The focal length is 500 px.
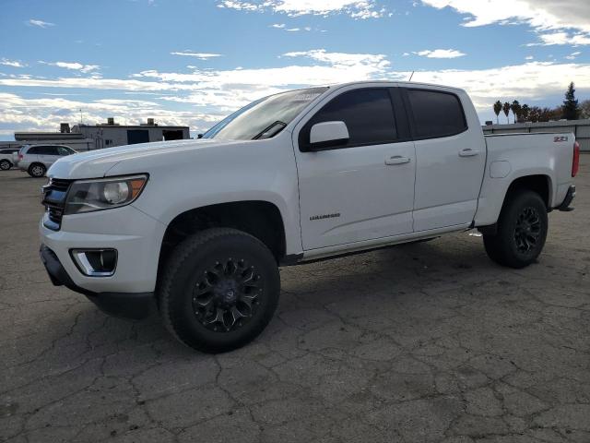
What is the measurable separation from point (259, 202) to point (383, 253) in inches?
122

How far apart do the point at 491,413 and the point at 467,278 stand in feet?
8.55

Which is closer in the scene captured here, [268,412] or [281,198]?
[268,412]

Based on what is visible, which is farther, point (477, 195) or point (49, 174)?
point (477, 195)

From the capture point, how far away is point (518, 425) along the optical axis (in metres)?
2.50

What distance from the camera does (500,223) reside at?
5.12 meters

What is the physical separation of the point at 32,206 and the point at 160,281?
10.9 m

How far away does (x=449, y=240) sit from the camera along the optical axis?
693 cm

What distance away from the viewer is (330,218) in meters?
3.84

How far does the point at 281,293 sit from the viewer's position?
4.83 meters

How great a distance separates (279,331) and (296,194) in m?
1.07

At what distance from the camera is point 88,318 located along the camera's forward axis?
420 centimetres

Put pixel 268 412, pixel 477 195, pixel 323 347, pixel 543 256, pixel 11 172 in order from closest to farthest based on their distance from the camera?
pixel 268 412
pixel 323 347
pixel 477 195
pixel 543 256
pixel 11 172

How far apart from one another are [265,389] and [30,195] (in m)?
15.1

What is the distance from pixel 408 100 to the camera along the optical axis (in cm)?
446

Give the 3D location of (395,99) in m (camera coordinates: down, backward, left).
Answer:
(-1.07, -4.36, -0.88)

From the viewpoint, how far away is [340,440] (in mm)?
2410

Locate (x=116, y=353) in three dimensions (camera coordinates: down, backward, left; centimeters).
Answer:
(93, -352, 126)

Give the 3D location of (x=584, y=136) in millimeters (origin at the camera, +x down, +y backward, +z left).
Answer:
(-4884, -28469, -16607)

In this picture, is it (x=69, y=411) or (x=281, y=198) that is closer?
(x=69, y=411)

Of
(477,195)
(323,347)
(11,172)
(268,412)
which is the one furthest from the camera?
(11,172)

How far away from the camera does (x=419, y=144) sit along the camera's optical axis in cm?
435

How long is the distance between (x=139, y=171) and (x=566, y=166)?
460cm
